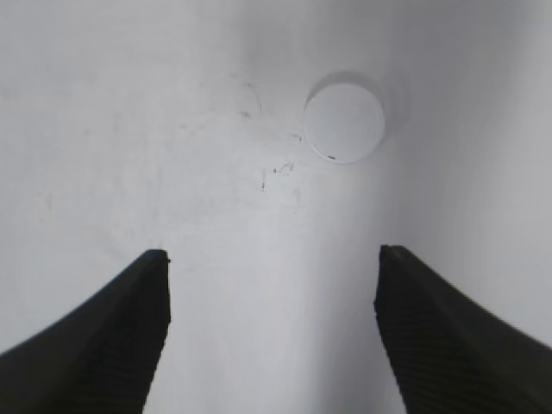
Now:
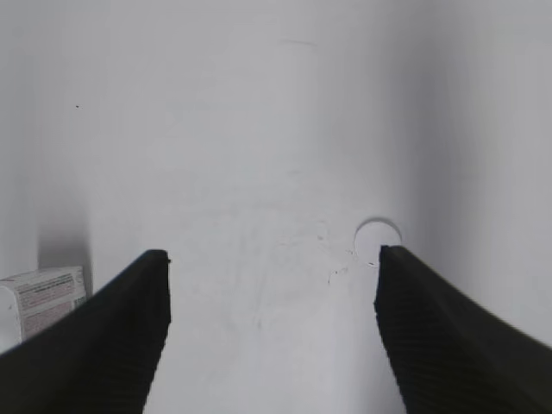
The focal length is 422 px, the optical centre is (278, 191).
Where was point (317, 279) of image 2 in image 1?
[246, 183]
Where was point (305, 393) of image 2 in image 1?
[238, 337]
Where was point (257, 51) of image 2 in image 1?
out of view
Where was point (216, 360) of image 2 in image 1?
hidden
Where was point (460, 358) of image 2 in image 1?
on the gripper
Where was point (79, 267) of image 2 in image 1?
out of view
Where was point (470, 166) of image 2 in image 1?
out of view
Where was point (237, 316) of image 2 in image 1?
[126, 240]
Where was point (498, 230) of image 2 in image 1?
out of view
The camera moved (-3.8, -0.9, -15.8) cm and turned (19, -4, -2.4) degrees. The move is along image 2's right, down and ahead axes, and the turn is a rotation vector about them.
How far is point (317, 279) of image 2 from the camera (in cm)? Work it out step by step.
Match in image 1: (246, 183)
Lens distortion: small
With the camera's turn undone = (246, 183) rotated by (-19, 4, 2.4) degrees = (272, 326)
Disparity in y = 326 - 279 = 47 px
Pixels from centre = 326 - 191 = 135 px
Depth = (focal length · move down - pixels from centre · move ahead) / disparity = (422 · (-0.9) - 135 · (-15.8)) / 47 = (-379.8 - (-2133)) / 47 = 1753.2 / 47 = 37.3 cm
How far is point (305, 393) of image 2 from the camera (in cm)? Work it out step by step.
Match in image 1: (238, 337)
Lens distortion: small
With the camera's turn undone = (238, 337) rotated by (-19, 4, 2.4) degrees = (252, 519)
Disparity in y = 519 - 393 = 126 px
Pixels from centre = 519 - 191 = 328 px
Depth = (focal length · move down - pixels from centre · move ahead) / disparity = (422 · (-0.9) - 328 · (-15.8)) / 126 = (-379.8 - (-5182.4)) / 126 = 4802.6 / 126 = 38.1 cm
